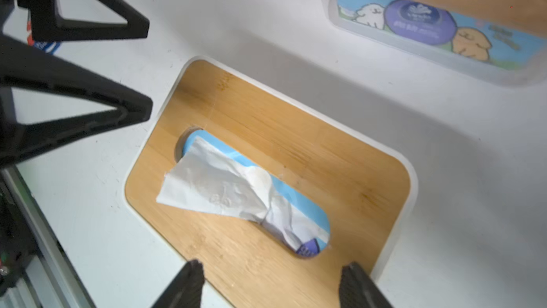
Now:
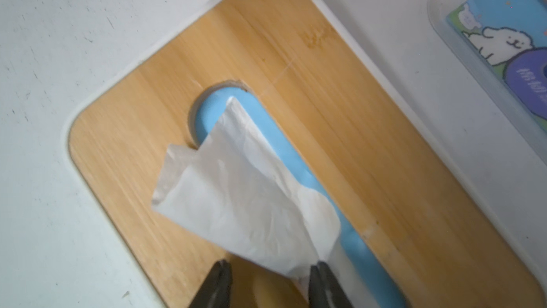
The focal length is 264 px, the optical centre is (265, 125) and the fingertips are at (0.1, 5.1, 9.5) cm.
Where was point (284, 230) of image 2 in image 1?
[234, 193]
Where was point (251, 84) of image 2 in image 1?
[199, 124]
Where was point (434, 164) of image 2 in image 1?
[308, 118]
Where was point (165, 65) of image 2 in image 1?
[157, 136]
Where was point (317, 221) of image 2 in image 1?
[257, 182]
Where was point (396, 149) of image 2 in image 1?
[283, 120]
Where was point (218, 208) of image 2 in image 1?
[187, 190]
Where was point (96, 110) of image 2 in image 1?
[133, 174]
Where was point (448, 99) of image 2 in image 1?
[367, 67]
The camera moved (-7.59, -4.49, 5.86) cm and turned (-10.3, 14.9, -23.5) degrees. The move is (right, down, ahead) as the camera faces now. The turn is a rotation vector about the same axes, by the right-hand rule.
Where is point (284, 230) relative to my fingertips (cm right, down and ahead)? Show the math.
Match in image 1: (234, 193)
Lens distortion: small
Corrected for the turn = (234, 193) rotated by (10.3, -14.9, 23.5) degrees = (147, 115)
Shift in x = 147 - 284 = -137 px
Pixels from centre = 147 - 265 = -118 px
Depth = (focal length × move right - pixels from centre × move ahead) / shift = (264 × (-7.59) - (-118) × 5.86) / (-137) = (-2003.76 - (-691.48)) / (-137) = -1312.28 / (-137) = 9.6 cm
Right of the camera ≈ 0.7 cm
Down from the camera ≈ 3.5 cm
From the fingertips = (right, down, depth) - fingertips = (0.7, 3.5, 9.6) - (0.1, 5.1, 9.5) = (0.6, -1.6, 0.1) cm
Is that point where the fingertips would close? maybe
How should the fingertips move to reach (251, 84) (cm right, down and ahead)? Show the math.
Match in image 1: (199, 124)
Lens distortion: small
Corrected for the turn = (199, 124) rotated by (10.3, -14.9, 23.5) degrees = (135, 29)
Shift in x = 135 - 251 = -116 px
Pixels from centre = 135 - 265 = -130 px
Depth = (focal length × move right - pixels from centre × move ahead) / shift = (264 × (-7.59) - (-130) × 5.86) / (-116) = (-2003.76 - (-761.8)) / (-116) = -1241.96 / (-116) = 10.7 cm
Right of the camera = (x - centre x) × depth / focal length = (251 - 265) × 10.7 / 264 = -0.6 cm
Down from the camera = (y - centre y) × depth / focal length = (84 - 125) × 10.7 / 264 = -1.7 cm
From the fingertips = (right, down, depth) - fingertips = (-0.6, -1.7, 10.7) - (0.1, 5.1, 9.5) = (-0.7, -6.8, 1.2) cm
Is that point where the fingertips would close? no
